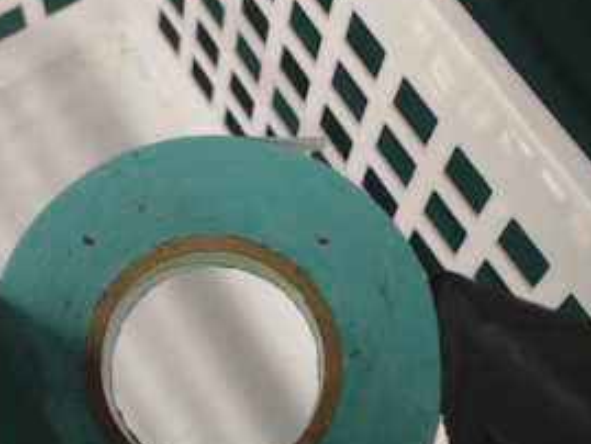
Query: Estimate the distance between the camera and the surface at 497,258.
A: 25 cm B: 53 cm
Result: A
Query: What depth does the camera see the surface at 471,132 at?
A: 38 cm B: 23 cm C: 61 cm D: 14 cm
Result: B
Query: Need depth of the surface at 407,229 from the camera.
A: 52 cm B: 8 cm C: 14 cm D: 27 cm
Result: D
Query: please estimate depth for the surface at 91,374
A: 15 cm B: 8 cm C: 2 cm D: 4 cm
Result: A
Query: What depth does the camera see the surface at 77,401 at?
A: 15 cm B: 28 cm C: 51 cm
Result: A
